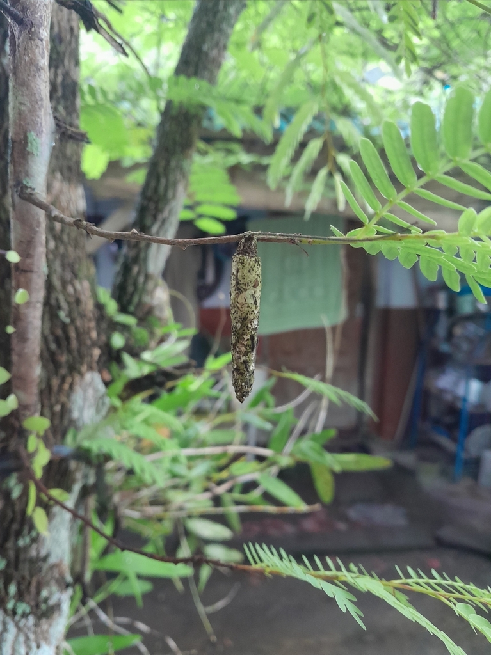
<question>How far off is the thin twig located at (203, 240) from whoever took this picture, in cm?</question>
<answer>Depth: 13cm.</answer>
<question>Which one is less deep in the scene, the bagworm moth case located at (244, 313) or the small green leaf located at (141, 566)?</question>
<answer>It looks like the bagworm moth case is nearer.</answer>
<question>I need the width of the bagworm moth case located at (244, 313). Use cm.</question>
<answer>Best guess: 1cm.</answer>
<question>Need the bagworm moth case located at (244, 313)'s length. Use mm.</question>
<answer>55mm end to end.</answer>
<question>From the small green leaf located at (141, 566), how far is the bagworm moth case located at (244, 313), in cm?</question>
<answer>~26cm</answer>
